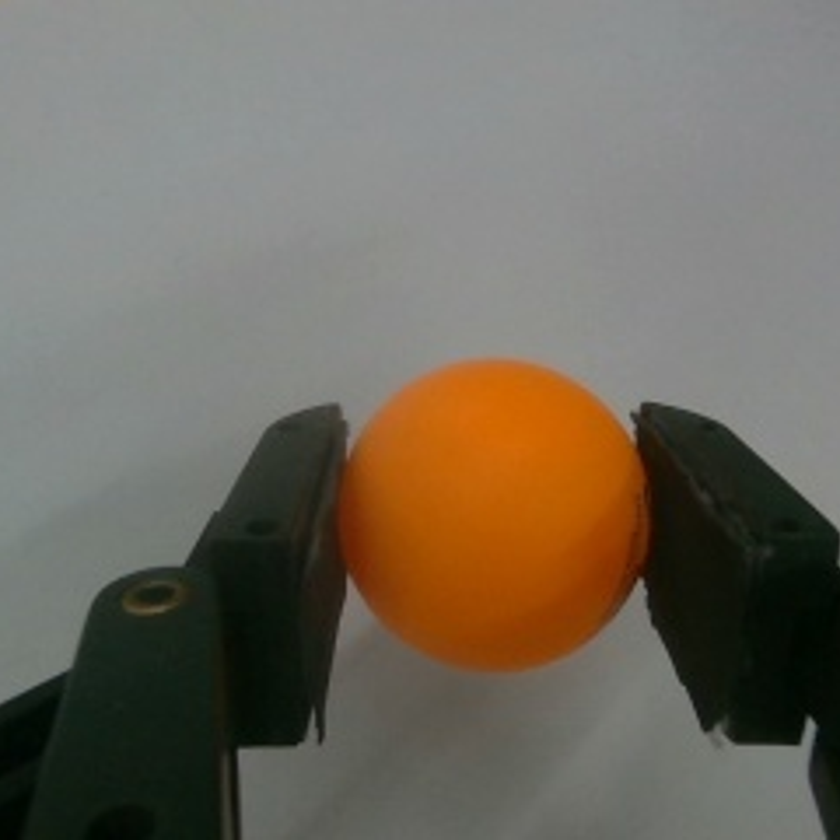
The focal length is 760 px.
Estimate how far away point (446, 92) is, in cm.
24.3
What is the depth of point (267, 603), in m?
0.072
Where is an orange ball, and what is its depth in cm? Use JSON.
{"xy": [495, 488], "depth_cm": 7.2}
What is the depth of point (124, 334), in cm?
17.0
